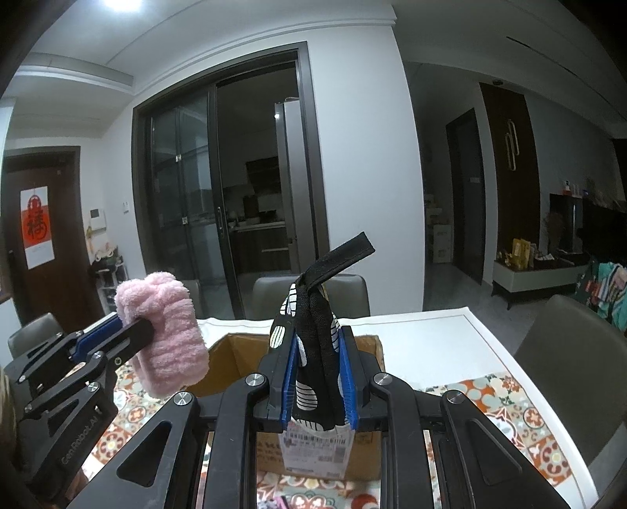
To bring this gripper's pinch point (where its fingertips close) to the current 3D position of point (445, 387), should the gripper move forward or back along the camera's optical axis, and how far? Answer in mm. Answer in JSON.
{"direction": "forward", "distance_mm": 236}

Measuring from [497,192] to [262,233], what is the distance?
314.7 cm

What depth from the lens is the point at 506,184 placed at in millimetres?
1798

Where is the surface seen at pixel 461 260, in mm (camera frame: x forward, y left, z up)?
(3043, -2086, 132)

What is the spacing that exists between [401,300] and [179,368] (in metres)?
1.534

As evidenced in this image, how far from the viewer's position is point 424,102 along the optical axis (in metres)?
2.657

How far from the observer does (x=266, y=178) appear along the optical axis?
3.481 meters

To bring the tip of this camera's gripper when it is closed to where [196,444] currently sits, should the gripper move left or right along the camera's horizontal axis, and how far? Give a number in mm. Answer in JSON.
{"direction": "left", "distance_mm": 39}

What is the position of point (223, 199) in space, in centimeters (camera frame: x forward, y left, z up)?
(159.0, 66.9, 50.6)

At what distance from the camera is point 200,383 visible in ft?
0.886

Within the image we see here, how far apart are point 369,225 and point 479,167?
78.58 inches

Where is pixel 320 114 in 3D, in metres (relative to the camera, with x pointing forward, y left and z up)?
(1.248, -0.022, 0.937)

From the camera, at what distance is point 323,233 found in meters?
1.473

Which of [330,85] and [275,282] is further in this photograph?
[330,85]

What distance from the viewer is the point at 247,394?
0.068 metres

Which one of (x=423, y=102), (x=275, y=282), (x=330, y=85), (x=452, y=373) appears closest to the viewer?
(x=452, y=373)

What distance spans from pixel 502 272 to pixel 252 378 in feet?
8.551

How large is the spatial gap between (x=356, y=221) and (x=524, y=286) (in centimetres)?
182.2

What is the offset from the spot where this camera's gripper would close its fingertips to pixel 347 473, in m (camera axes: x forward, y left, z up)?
(0.085, -0.036, -0.210)

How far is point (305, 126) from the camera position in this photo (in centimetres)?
129.3

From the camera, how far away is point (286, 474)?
238mm

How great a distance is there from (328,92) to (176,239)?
1.593 metres

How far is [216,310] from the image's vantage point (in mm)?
1876

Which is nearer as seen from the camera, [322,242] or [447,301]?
[322,242]

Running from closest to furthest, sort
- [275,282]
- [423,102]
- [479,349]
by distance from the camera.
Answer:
[479,349]
[275,282]
[423,102]

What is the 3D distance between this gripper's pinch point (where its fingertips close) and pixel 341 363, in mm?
30

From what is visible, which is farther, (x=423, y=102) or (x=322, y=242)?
(x=423, y=102)
